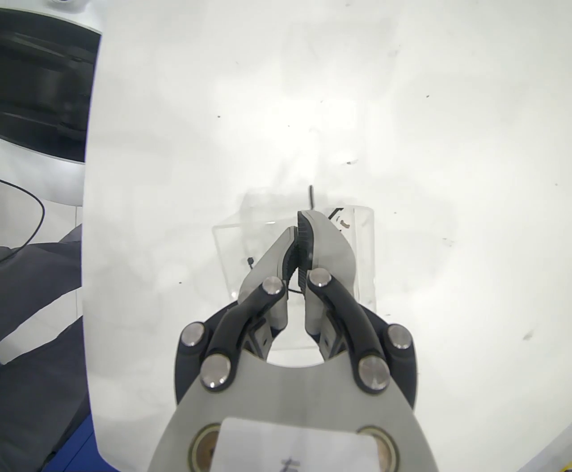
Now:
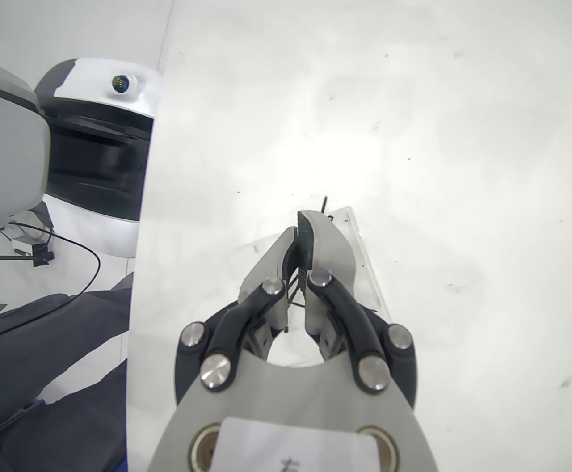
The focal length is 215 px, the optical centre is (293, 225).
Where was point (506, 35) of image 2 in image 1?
out of view
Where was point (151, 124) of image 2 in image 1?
[97, 43]
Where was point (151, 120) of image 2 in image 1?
[97, 36]
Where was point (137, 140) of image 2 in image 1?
[81, 62]
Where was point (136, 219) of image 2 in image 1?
[83, 161]
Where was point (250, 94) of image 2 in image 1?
out of view
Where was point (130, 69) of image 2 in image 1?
out of view
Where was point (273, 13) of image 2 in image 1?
out of view
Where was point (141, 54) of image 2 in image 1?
out of view
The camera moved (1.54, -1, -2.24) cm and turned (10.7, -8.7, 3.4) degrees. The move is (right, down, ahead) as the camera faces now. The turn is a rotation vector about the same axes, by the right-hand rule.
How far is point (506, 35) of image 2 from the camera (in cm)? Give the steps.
Same point in image 1: out of view, so can't triangulate
Depth ~ 13.5 cm
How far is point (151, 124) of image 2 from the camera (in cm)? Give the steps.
Same point in image 1: (97, 43)
Lens distortion: too large to triangulate
Depth ~ 58.1 cm
